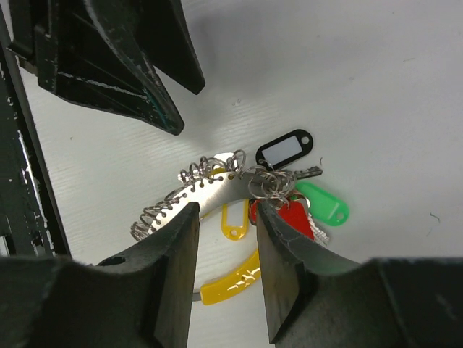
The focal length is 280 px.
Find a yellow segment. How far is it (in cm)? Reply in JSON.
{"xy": [219, 290], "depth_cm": 23.2}
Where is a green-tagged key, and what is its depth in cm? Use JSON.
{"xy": [328, 209], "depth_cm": 21.6}
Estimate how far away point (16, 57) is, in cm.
26.7
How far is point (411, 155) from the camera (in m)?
0.21
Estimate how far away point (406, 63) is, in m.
0.21
